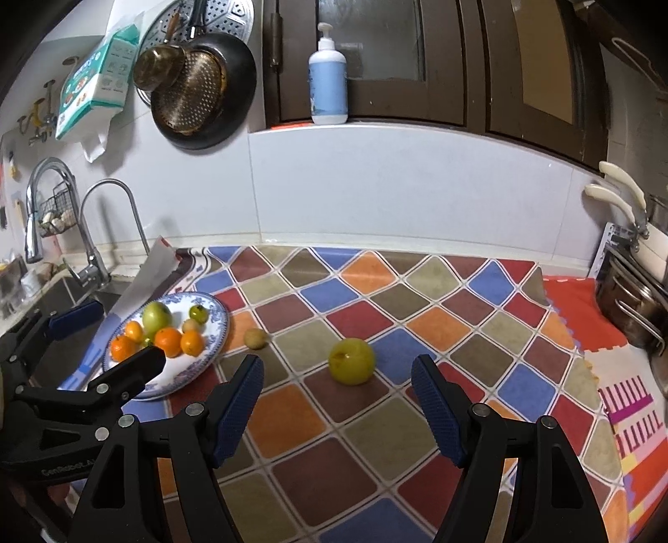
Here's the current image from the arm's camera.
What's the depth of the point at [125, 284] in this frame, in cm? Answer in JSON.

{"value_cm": 48}

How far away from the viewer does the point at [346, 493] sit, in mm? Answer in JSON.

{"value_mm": 163}

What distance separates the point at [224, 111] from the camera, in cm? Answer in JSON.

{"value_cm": 30}

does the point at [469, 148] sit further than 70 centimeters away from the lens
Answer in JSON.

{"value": false}

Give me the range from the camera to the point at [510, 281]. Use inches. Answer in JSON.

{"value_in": 15}

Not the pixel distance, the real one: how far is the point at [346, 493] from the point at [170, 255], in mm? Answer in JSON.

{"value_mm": 523}

